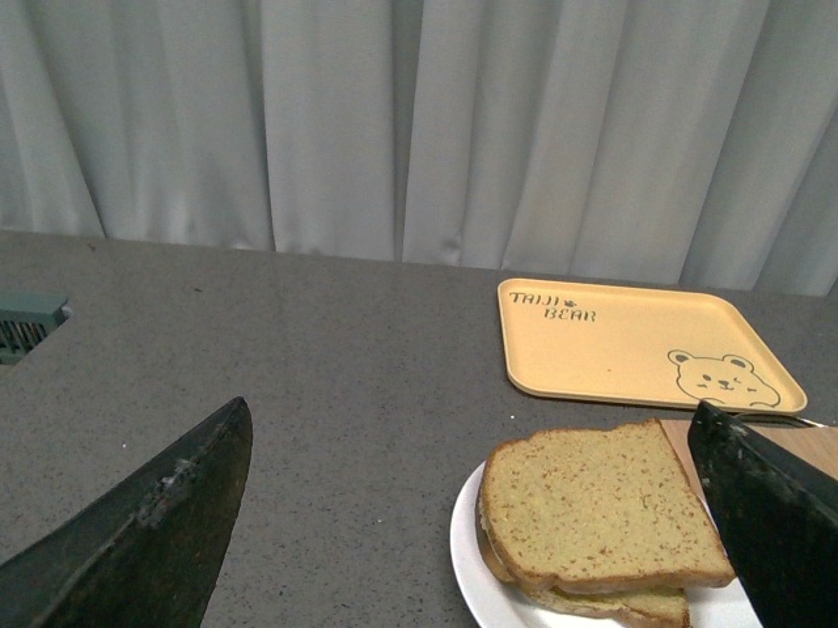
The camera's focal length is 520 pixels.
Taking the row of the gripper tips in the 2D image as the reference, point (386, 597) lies below it.
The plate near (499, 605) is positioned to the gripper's right.
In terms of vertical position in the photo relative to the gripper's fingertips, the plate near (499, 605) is further down.
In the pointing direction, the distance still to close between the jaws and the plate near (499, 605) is 11.0 cm.
